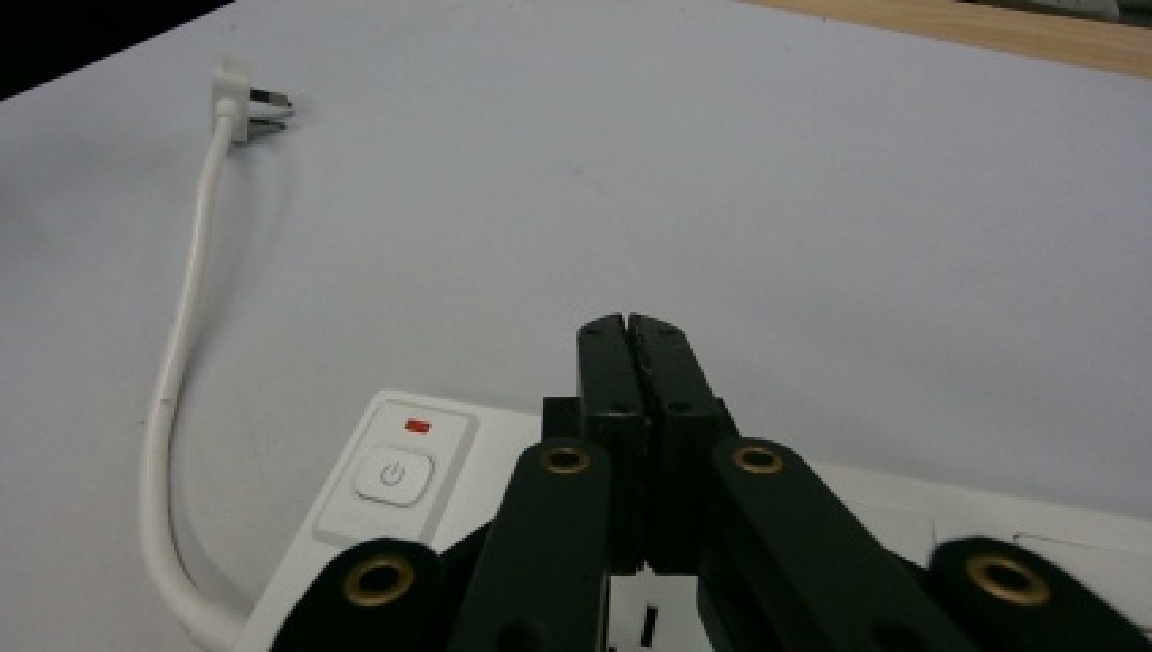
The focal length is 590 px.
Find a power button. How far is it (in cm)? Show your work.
Pixel: (395, 474)
Opposite edges: (388, 500), (398, 452)
Size in pixels = √((398 − 388)² + (500 − 452)²) = 49 px
Physical size ≈ 1.1 cm
Distance from the camera = focal length × physical size / size in pixels = 590 × 1.1 / 49 = 13.2 cm
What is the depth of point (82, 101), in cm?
36.3
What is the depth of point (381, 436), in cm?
14.7
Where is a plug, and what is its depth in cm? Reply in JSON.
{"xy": [235, 93], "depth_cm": 28.4}
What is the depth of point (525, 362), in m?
0.189
